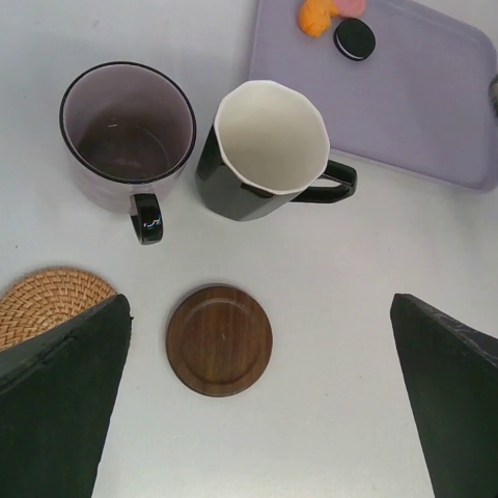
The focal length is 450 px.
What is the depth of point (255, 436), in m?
0.367
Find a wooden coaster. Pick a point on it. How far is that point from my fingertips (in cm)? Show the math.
Where the fingertips would meet: at (261, 304), depth ≈ 14.9 cm
Wooden coaster: at (219, 336), depth ≈ 36.9 cm
Ahead = object depth - fingertip depth = 36.9 - 14.9 = 22.0 cm
Right of the fingertips ≈ -3.7 cm
Down from the fingertips ≈ 5.3 cm
Straight-line distance = √(ahead² + right² + down²) = √(22.0² + (-3.7)² + 5.3²) = 22.9 cm
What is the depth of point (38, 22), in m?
0.378
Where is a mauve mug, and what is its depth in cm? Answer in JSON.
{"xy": [127, 119], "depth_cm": 36.5}
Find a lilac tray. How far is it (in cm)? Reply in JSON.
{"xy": [402, 101], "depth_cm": 49.3}
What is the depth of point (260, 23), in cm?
44.8
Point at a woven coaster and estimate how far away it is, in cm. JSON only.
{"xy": [57, 293], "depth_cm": 33.6}
